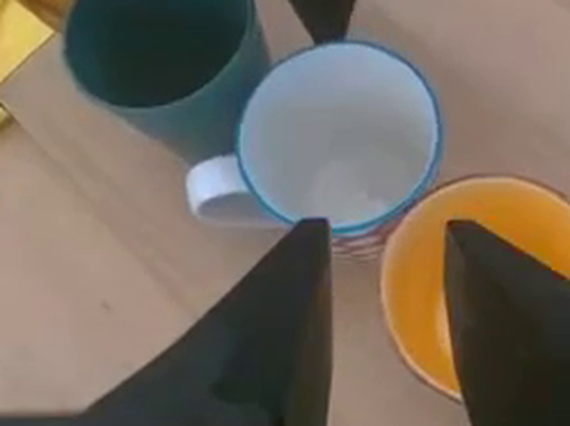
Q1. If a grasp were aimed at the exact centre of this view, on which side of the dark green cup would the gripper close, right or left?
A1. Right.

Q2. If I want to set a napkin beside the white mug at (339, 140) on the side facing the dark green cup, which side of the white mug at (339, 140) is that in the image, left or right?
A2. Left.

Q3. With the camera turned upside down around its lens axis, which side of the orange mug at (523, 211) would the white mug at (339, 140) be on, left or right?
A3. Right.

Q4. A scan reads the image's pixels row by row starting from the bottom. Which does it reach first, the white mug at (339, 140) or the dark green cup?
A4. The white mug.

